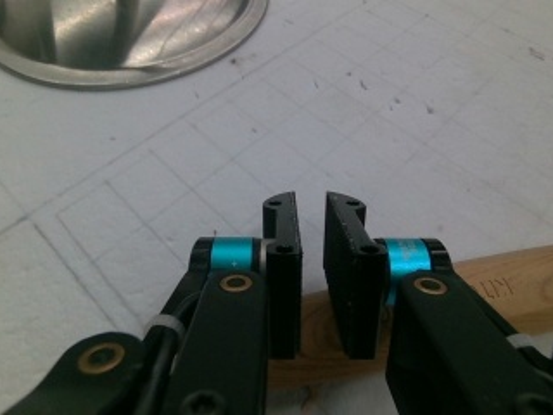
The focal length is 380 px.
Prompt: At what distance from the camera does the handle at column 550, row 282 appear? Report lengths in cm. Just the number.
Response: 9.0

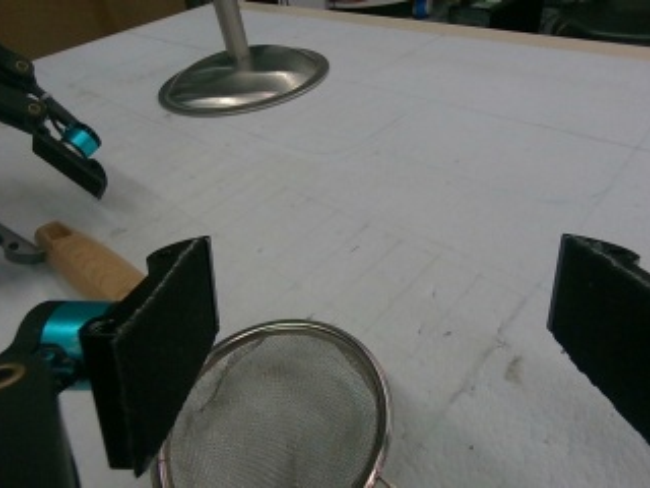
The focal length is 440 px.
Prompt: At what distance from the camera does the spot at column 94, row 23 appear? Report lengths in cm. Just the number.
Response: 168.2

